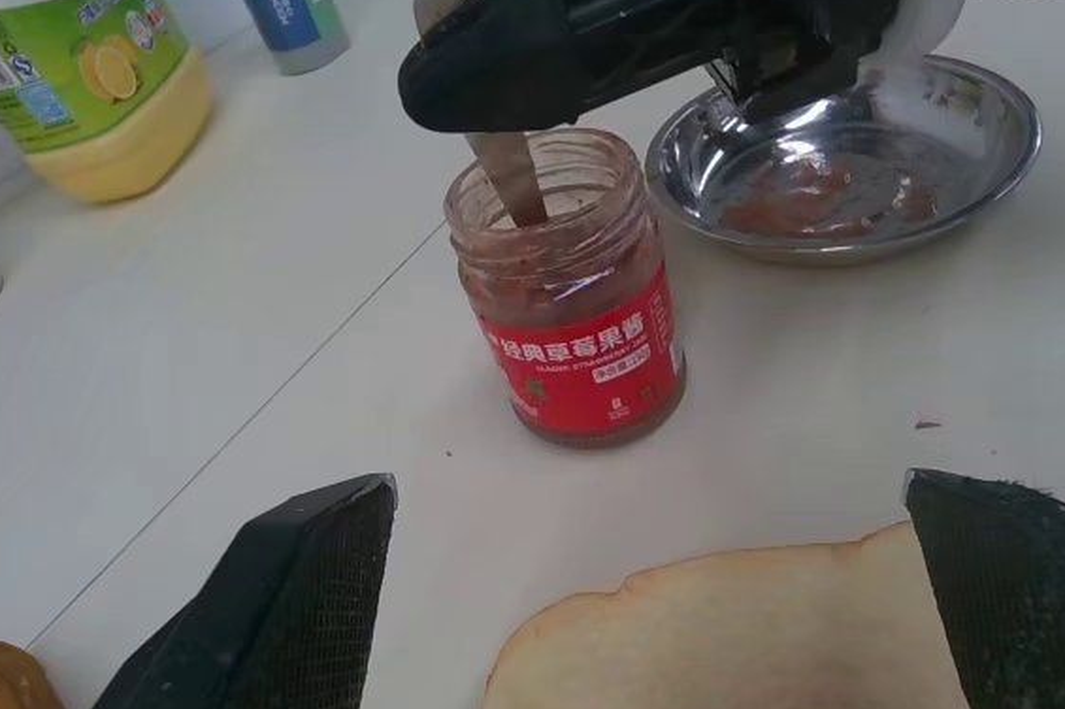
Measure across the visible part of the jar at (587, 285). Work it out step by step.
Real size ~ 5.2 cm
Edges: (477, 320), (664, 262)
Size in the image = sqrt((664 - 477)**2 + (320 - 262)**2) = 196 px
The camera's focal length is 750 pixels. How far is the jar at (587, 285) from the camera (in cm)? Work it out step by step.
Depth = focal length * real size / size in the image = 750 * 5.2 / 196 = 19.9 cm
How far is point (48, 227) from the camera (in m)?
0.44
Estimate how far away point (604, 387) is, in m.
0.21
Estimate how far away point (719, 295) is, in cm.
26.6
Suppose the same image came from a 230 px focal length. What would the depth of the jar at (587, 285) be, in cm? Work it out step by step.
Depth = focal length * real size / size in the image = 230 * 5.2 / 196 = 6.1 cm
